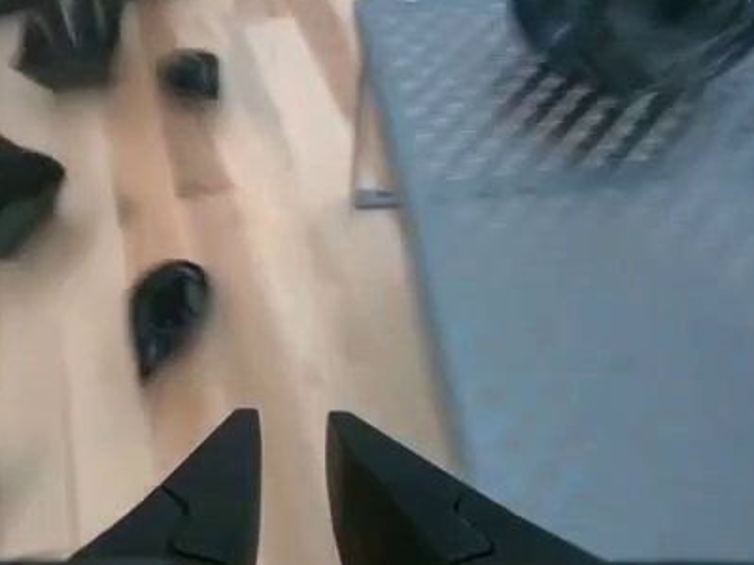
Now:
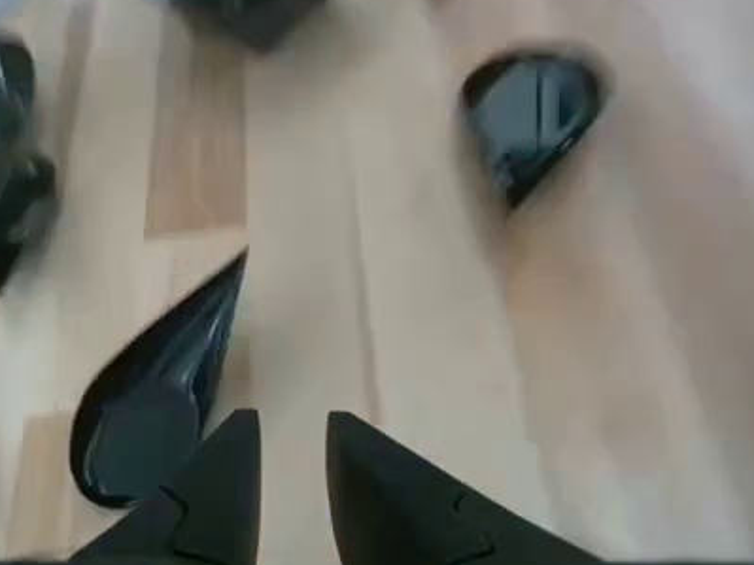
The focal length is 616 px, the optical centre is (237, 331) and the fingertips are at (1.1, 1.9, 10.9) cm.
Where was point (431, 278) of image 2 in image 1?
[110, 424]
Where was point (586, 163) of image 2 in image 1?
[201, 341]
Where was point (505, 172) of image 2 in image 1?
[154, 345]
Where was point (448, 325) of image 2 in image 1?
[119, 457]
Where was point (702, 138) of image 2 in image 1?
[262, 322]
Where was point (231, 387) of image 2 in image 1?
out of view
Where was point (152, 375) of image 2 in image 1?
out of view
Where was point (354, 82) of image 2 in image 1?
[70, 280]
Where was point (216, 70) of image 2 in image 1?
out of view
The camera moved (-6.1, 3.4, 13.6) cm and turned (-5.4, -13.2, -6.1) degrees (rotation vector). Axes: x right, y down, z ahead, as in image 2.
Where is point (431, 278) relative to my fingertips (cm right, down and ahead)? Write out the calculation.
Same point in image 1: (110, 424)
Lens distortion: small
Without the rotation = (110, 424) rotated by (5.4, 13.2, 6.1) degrees = (248, 358)
Disparity in x = 248 - 431 = -183 px
Pixels from centre = 248 - 237 = 11 px
Depth = (focal length * move right - pixels from centre * move ahead) / disparity = (616 * (-6.1) - 11 * 13.6) / (-183) = (-3757.6 - 149.6) / (-183) = -3907.2 / (-183) = 21.4 cm
Right of the camera = (x - centre x) * depth / focal length = (431 - 237) * 21.4 / 616 = 6.7 cm
Down from the camera = (y - centre y) * depth / focal length = (278 - 331) * 21.4 / 616 = -1.8 cm
From the fingertips = (right, down, depth) - fingertips = (6.7, -1.8, 21.4) - (1.1, 1.9, 10.9) = (5.6, -3.7, 10.5) cm
Between the fingers? no
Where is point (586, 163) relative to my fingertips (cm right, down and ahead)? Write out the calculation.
Same point in image 1: (201, 341)
Lens distortion: small
Without the rotation = (201, 341) rotated by (5.4, 13.2, 6.1) degrees = (346, 286)
Disparity in x = 346 - 586 = -240 px
Pixels from centre = 346 - 237 = 109 px
Depth = (focal length * move right - pixels from centre * move ahead) / disparity = (616 * (-6.1) - 109 * 13.6) / (-240) = (-3757.6 - 1482.4) / (-240) = -5240 / (-240) = 21.8 cm
Right of the camera ~ 12.5 cm
Down from the camera ~ -6.0 cm
From the fingertips = (right, down, depth) - fingertips = (12.5, -6.0, 21.8) - (1.1, 1.9, 10.9) = (11.4, -7.9, 10.9) cm
Between the fingers? no
